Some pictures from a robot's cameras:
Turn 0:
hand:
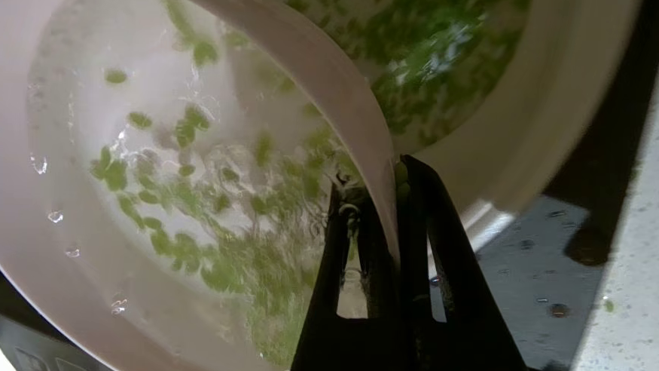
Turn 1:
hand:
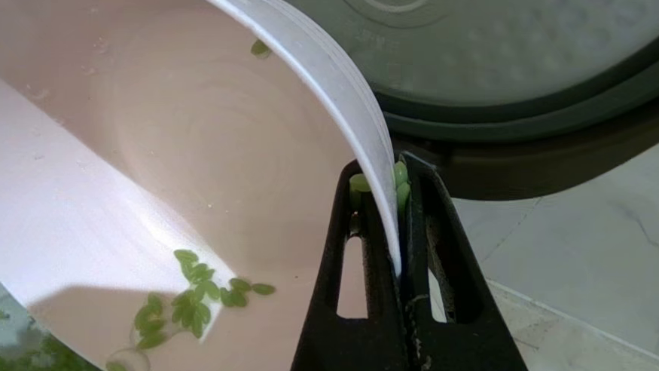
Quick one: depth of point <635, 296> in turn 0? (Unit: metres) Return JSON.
{"result_m": 0.303}

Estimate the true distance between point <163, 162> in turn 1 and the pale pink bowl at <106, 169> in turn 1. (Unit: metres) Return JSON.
{"result_m": 0.022}

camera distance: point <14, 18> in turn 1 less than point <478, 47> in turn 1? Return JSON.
{"result": true}

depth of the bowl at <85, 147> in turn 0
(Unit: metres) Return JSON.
{"result_m": 0.172}

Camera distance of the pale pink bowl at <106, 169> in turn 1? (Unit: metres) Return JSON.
{"result_m": 0.193}

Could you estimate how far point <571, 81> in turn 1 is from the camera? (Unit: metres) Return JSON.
{"result_m": 0.200}

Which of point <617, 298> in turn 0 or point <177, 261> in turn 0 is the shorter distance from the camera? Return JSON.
{"result": "point <177, 261> in turn 0"}

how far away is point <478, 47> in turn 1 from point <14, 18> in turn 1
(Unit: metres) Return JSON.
{"result_m": 0.169}

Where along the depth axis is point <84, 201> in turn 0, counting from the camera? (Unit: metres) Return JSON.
{"result_m": 0.179}

